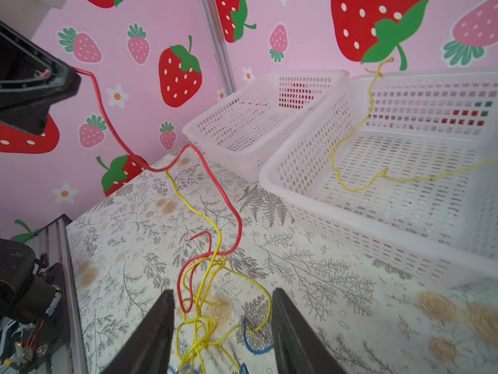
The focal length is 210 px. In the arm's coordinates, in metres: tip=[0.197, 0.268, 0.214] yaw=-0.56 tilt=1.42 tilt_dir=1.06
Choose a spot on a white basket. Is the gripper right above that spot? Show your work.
White basket: pixel (445, 227)
Going straight down, the gripper lands: below the image
Error right in the image ≈ 0.246 m
Error up in the image ≈ 0.137 m
Image right, in the arm's axes = (cos(yaw), sin(yaw)) = (cos(-0.56), sin(-0.56)) = (0.847, -0.531)
Image up, in the arm's axes = (-sin(yaw), cos(yaw)) = (0.531, 0.847)
Move = error right × image right + error up × image up = 0.246 × (0.847, -0.531) + 0.137 × (0.531, 0.847) = (0.281, -0.015) m
New position = tip + move = (0.197, 0.268) + (0.281, -0.015) = (0.478, 0.253) m
Length of the move = √(0.281² + (-0.015)²) = 0.281 m
Lined up (within 0.02 m)? 0.281 ≥ 0.02, so no
